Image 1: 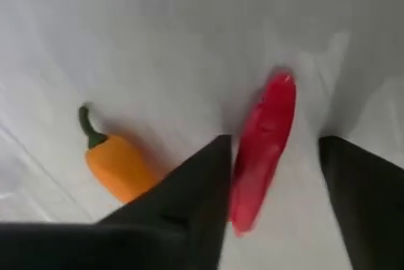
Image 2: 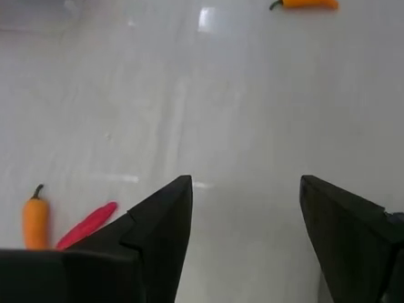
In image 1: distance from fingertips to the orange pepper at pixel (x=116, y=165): 0.05 m.
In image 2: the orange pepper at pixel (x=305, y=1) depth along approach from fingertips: 0.20 m.
